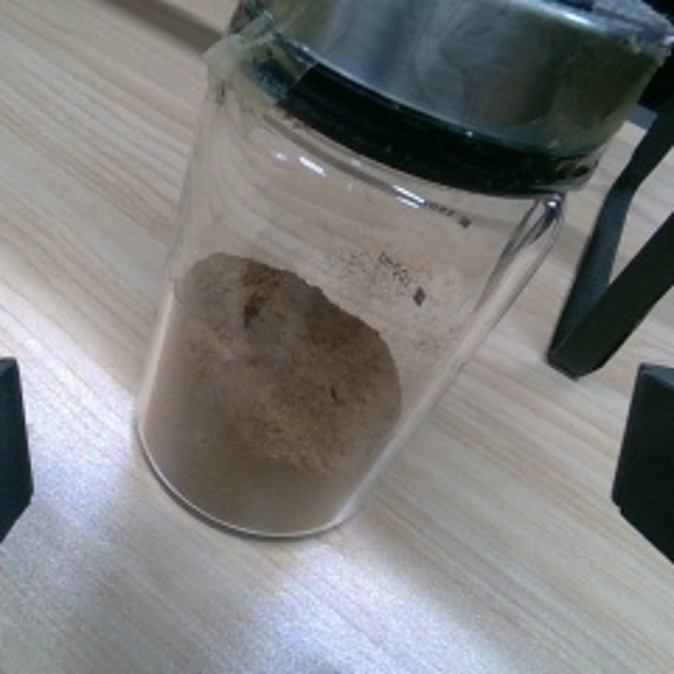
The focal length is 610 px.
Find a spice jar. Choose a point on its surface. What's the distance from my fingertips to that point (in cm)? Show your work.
Where the fingertips would meet: pixel (313, 383), depth ≈ 11.2 cm
Spice jar: pixel (408, 124), depth ≈ 6.6 cm
Ahead = object depth − fingertip depth = 6.6 − 11.2 = -4.6 cm
Right of the fingertips ≈ 0.7 cm
Down from the fingertips ≈ -3.2 cm
Total distance = √(ahead² + right² + down²) = √((-4.6)² + 0.7² + (-3.2)²) = 5.6 cm
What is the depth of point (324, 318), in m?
0.089
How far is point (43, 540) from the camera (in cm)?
11.7
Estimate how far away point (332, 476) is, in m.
0.115
